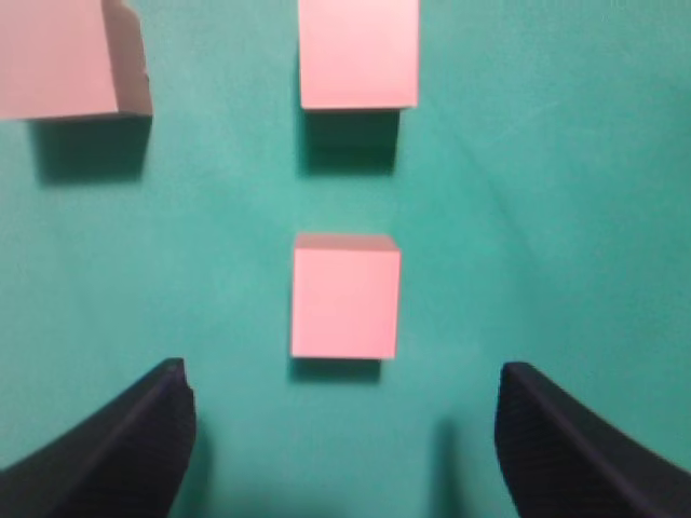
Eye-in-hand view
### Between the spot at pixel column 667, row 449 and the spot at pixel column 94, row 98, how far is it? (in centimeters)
~21.3 cm

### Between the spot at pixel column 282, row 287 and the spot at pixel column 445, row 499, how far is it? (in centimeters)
~9.5 cm

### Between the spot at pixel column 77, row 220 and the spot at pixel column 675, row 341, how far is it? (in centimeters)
~20.3 cm

